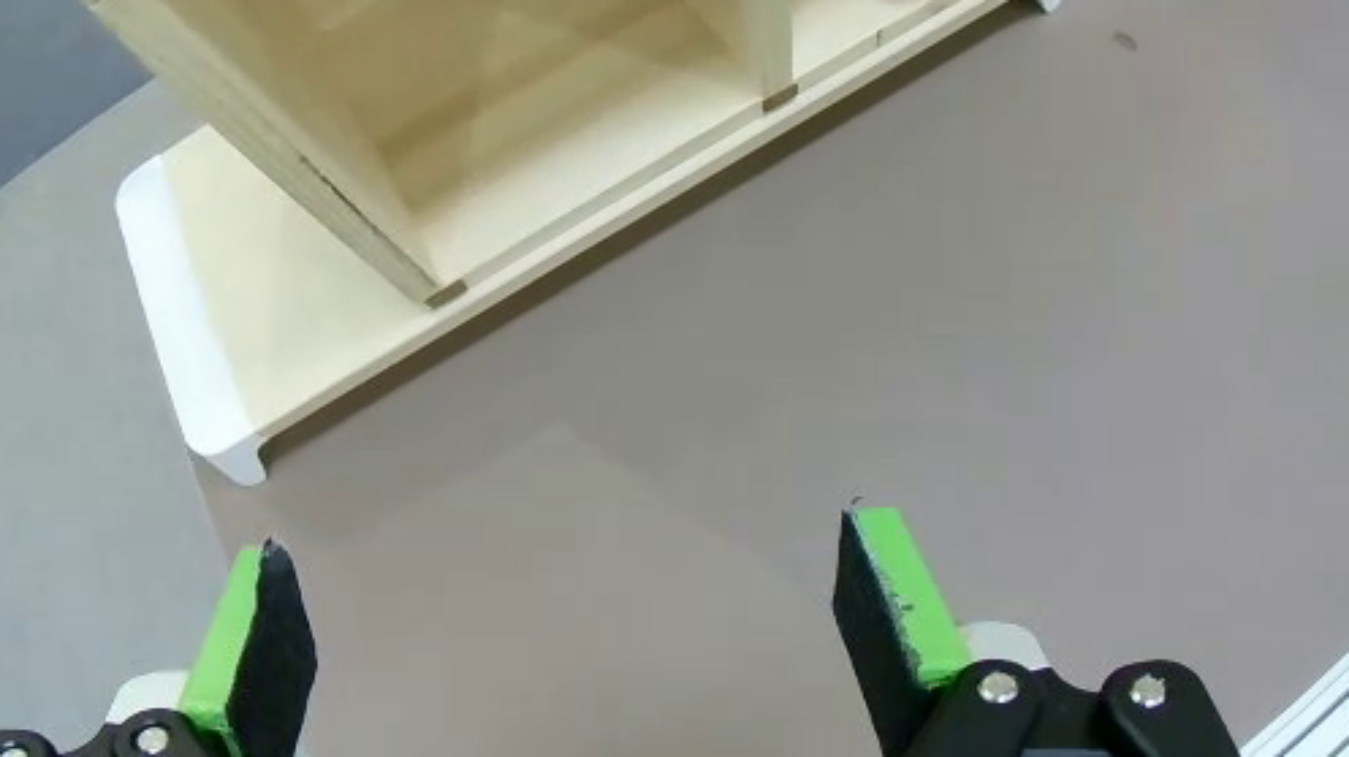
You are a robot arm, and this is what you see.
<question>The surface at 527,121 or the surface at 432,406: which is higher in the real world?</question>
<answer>surface at 527,121</answer>
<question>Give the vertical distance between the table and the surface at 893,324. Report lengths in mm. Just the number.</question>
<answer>0</answer>
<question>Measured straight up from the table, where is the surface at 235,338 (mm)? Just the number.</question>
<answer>53</answer>
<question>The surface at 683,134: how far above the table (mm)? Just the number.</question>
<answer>68</answer>
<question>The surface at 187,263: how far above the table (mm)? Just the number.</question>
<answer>53</answer>
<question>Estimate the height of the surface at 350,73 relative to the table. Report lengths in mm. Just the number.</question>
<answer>67</answer>
